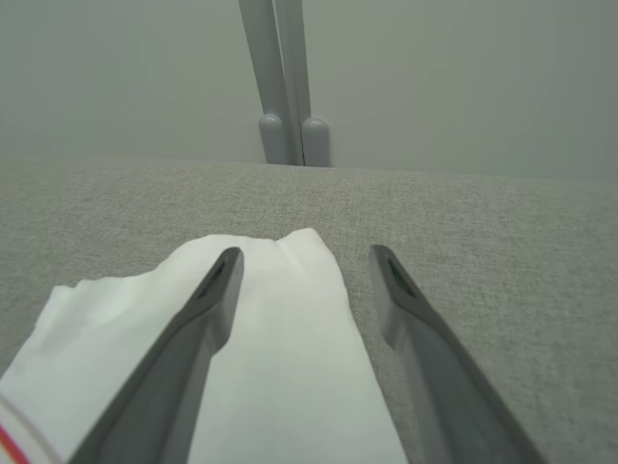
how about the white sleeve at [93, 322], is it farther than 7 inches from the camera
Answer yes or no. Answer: No.
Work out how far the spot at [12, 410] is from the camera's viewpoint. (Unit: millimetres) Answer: Somewhere near 113 millimetres.
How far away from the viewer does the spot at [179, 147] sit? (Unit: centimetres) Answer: Estimated at 55.0 centimetres.
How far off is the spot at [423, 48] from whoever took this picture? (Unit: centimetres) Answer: The camera is 36.1 centimetres from the spot at [423, 48].
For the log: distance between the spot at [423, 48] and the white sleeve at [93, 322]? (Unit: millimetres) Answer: Roughly 404 millimetres.
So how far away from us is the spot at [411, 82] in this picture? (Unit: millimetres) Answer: The spot at [411, 82] sits about 393 millimetres away.
